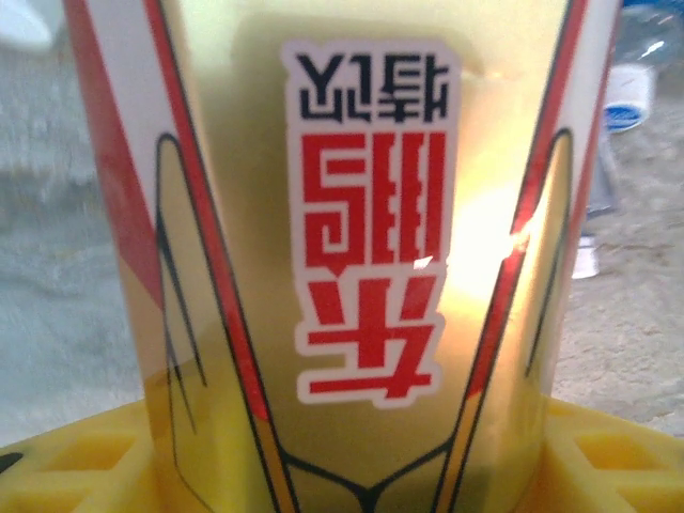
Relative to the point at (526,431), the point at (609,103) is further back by 14.8 cm.
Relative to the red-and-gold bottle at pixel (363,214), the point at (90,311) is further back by 12.2 cm.
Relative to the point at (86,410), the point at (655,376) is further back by 7.5 cm.
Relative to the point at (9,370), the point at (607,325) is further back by 7.6 cm.
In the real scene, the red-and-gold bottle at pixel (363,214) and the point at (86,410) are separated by 17.1 cm, point to point.
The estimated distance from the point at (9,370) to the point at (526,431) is 18.7 cm.
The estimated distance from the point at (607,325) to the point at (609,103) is 12.1 cm.
